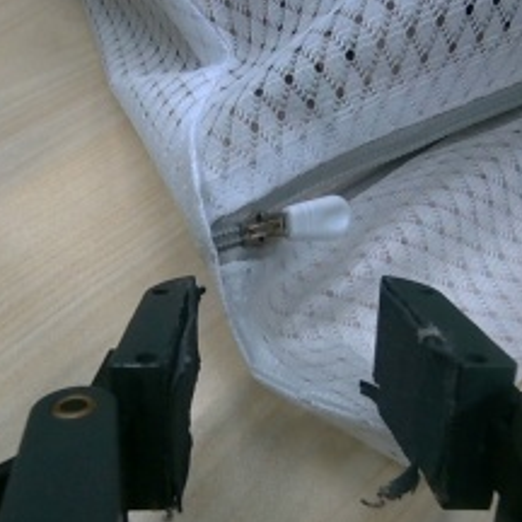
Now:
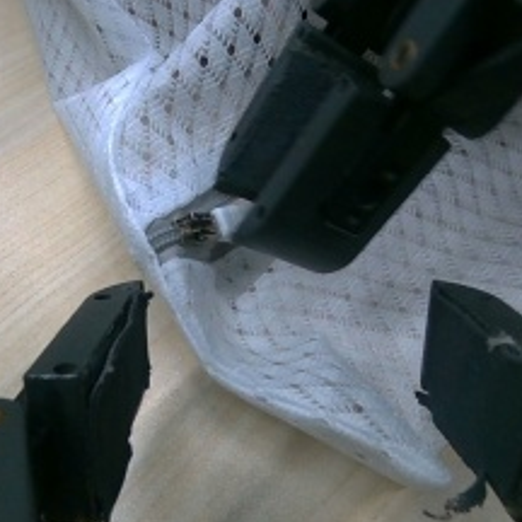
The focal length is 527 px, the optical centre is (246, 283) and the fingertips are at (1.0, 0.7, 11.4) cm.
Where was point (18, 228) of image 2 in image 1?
[64, 231]
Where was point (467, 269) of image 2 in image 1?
[481, 284]
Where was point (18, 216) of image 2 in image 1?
[64, 220]
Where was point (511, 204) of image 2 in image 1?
out of view
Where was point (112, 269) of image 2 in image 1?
[154, 272]
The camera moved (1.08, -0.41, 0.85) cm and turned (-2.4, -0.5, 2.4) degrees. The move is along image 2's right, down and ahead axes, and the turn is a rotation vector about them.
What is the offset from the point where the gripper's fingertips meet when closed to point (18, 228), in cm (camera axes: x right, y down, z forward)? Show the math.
Same point in image 1: (64, 231)
Lens distortion: small
With the camera's turn undone = (64, 231) rotated by (2.4, 0.5, -2.4) degrees = (66, 216)
Shift in x = 66 - 18 = 48 px
Pixels from centre = 66 - 246 = -180 px
Depth = (focal length * move right - pixels from centre * move ahead) / shift = (527 * 1.08 - (-180) * 0.85) / 48 = (569.16 - (-153)) / 48 = 722.16 / 48 = 15.0 cm
Right of the camera = (x - centre x) * depth / focal length = (18 - 246) * 15.0 / 527 = -6.5 cm
Down from the camera = (y - centre y) * depth / focal length = (228 - 283) * 15.0 / 527 = -1.6 cm
Offset = (right, down, depth) - fingertips = (-6.5, -1.6, 15.0) - (1.0, 0.7, 11.4) = (-7.5, -2.3, 3.6) cm
Is that point where the fingertips would close? no
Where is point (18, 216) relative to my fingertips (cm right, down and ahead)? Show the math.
Same point in image 1: (64, 220)
Lens distortion: small
With the camera's turn undone = (64, 220) rotated by (2.4, 0.5, -2.4) degrees = (65, 205)
Shift in x = 65 - 18 = 47 px
Pixels from centre = 65 - 246 = -181 px
Depth = (focal length * move right - pixels from centre * move ahead) / shift = (527 * 1.08 - (-181) * 0.85) / 47 = (569.16 - (-153.85)) / 47 = 723.01 / 47 = 15.4 cm
Right of the camera = (x - centre x) * depth / focal length = (18 - 246) * 15.4 / 527 = -6.7 cm
Down from the camera = (y - centre y) * depth / focal length = (216 - 283) * 15.4 / 527 = -2.0 cm
Offset = (right, down, depth) - fingertips = (-6.7, -2.0, 15.4) - (1.0, 0.7, 11.4) = (-7.7, -2.7, 4.0) cm
Is that point where the fingertips would close? no
